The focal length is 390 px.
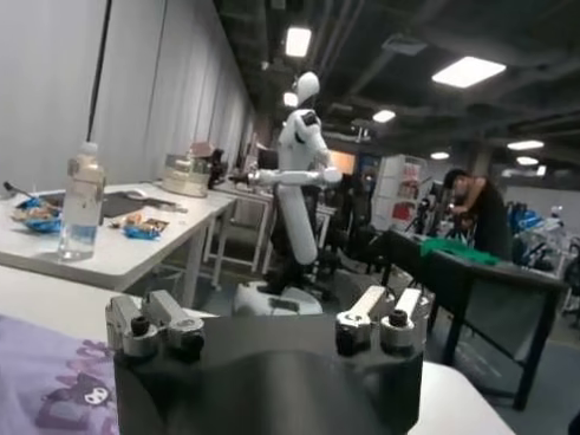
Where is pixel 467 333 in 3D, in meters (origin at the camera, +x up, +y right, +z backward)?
(-0.984, 1.494, -3.366)

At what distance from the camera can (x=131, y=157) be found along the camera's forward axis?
13.126 ft

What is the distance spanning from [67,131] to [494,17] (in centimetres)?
541.1

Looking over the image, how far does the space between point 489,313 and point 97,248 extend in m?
2.254

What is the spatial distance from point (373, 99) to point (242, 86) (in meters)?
3.494

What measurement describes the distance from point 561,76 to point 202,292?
639.5 centimetres

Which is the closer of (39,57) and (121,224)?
(121,224)

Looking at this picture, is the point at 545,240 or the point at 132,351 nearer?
the point at 132,351

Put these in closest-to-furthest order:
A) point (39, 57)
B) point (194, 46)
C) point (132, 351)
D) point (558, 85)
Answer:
point (132, 351)
point (39, 57)
point (194, 46)
point (558, 85)

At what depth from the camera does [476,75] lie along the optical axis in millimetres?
6187

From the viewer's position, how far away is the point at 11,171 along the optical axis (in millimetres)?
2227

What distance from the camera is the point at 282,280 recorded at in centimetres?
249.7

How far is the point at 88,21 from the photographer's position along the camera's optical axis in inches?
106.18

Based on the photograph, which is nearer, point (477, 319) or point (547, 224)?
point (477, 319)

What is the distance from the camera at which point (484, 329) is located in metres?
2.455

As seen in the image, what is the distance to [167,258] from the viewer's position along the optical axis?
3430 millimetres

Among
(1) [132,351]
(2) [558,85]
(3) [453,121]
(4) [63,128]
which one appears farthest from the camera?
(3) [453,121]

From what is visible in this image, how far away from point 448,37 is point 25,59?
227.42 inches

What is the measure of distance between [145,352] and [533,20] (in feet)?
21.345

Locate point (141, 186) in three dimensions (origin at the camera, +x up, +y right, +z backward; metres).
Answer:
(0.184, -0.877, -2.262)

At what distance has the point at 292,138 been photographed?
2270 mm

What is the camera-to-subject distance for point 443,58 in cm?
664.2

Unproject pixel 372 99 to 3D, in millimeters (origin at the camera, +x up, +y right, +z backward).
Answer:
(2373, 1661, -8031)
